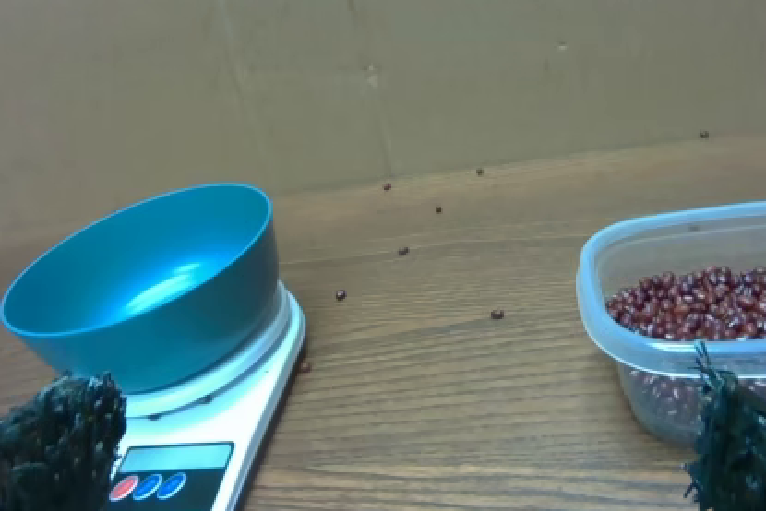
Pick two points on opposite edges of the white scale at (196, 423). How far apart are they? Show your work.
True span: about 7.1 cm
Opposite edges: (153, 391), (266, 436)
Span in pixels = sqrt((266 - 153)^2 + (436 - 391)^2) = 122 px
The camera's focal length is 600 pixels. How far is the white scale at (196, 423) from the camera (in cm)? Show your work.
Depth = focal length * true span / span in pixels = 600 * 7.1 / 122 = 34.9 cm
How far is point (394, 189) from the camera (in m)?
0.628
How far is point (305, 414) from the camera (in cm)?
36.1
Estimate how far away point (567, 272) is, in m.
0.435
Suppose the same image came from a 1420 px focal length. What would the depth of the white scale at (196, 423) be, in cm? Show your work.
Depth = focal length * true span / span in pixels = 1420 * 7.1 / 122 = 82.6 cm
